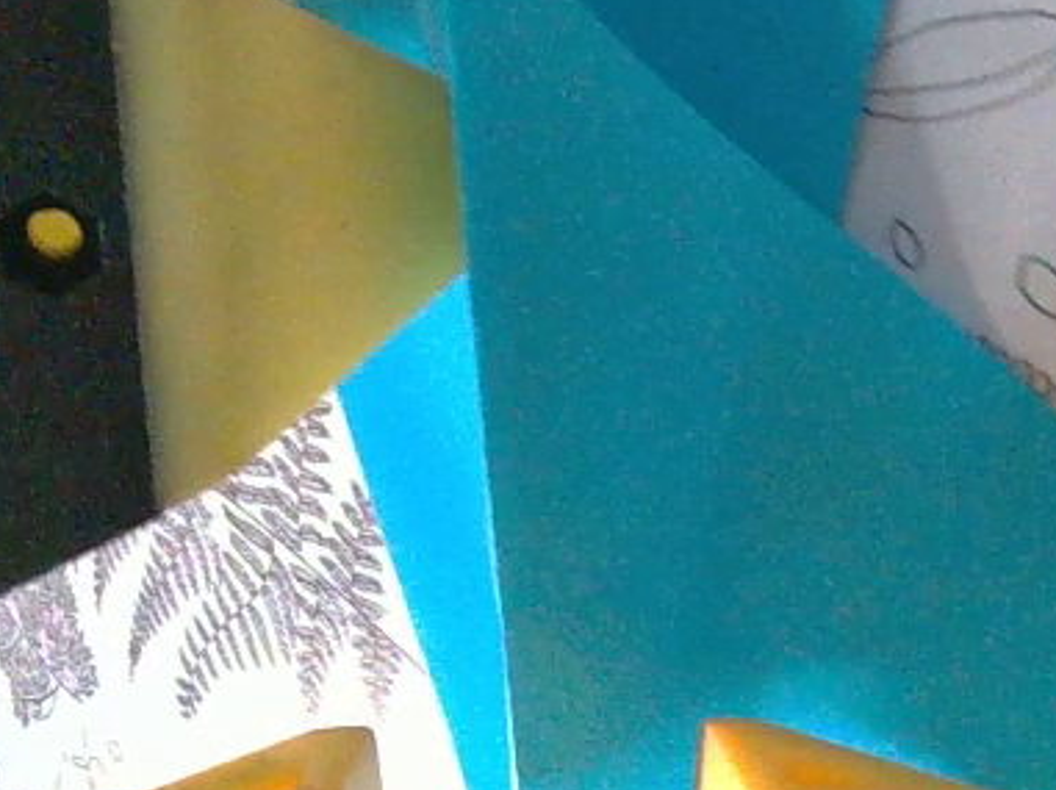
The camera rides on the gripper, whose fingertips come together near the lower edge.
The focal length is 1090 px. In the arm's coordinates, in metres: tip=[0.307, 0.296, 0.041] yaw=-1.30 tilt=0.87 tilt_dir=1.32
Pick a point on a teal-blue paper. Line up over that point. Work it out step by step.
Teal-blue paper: pixel (780, 503)
Spot straight below the gripper: (626, 737)
Error right in the image ≈ 0.014 m
Error up in the image ≈ 0.023 m
Image right, in the arm's axes = (cos(yaw), sin(yaw)) = (cos(-1.30), sin(-1.30)) = (0.267, -0.964)
Image up, in the arm's axes = (-sin(yaw), cos(yaw)) = (0.964, 0.267)
Move = error right * image right + error up * image up = 0.014 * (0.267, -0.964) + 0.023 * (0.964, 0.267) = (0.026, -0.007) m
Target = tip + move = (0.307, 0.296) + (0.026, -0.007) = (0.333, 0.289) m
Length of the move = sqrt(0.026^2 + (-0.007)^2) = 0.027 m
Lined up already (within 0.02 m)? 0.027 >= 0.02, so no
